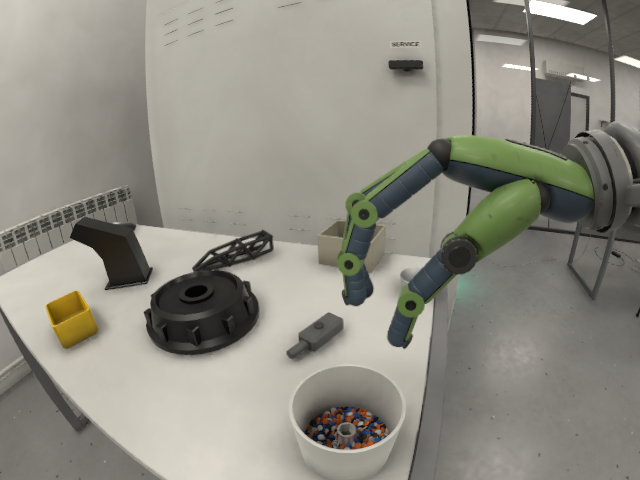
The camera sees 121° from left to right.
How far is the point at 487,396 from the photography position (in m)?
1.049

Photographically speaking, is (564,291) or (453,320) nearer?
(453,320)

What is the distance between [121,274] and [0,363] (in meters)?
1.476

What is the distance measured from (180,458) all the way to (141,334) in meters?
0.254

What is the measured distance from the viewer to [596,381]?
930 mm

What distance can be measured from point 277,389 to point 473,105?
0.702 m

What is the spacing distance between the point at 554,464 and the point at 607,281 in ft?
6.337

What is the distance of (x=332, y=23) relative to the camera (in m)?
0.630

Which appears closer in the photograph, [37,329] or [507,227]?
[507,227]

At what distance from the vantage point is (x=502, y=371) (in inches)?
45.86

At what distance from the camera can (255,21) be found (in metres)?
0.689

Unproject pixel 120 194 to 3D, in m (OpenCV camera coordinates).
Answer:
(-1.258, -0.287, 1.612)

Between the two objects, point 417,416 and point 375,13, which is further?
point 375,13

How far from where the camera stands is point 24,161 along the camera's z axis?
3.378ft

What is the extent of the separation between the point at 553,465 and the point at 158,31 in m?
2.137

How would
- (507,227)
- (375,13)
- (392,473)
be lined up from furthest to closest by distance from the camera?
(375,13), (392,473), (507,227)

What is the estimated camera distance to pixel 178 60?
0.815 metres

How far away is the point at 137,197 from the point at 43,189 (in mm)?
729

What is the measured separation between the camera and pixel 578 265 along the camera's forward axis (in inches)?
79.51

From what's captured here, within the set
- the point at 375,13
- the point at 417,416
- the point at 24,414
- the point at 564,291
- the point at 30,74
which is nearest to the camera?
the point at 417,416

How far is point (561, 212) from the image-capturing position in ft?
0.431

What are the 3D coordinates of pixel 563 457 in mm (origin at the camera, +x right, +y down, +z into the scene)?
(918, 820, 662)

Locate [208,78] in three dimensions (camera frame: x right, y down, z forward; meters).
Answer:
(-0.345, -0.500, 0.804)
